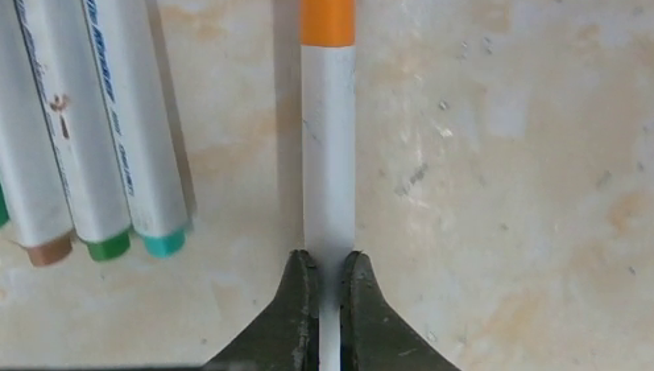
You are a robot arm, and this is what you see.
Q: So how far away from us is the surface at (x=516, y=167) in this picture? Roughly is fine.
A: 6 inches
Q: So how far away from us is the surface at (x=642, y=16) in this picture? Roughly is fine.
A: 6 inches
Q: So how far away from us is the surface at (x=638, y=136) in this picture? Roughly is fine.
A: 7 inches
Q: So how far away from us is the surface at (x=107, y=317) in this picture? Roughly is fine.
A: 6 inches
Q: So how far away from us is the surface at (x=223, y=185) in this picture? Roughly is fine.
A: 6 inches
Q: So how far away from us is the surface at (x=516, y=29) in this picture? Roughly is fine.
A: 6 inches
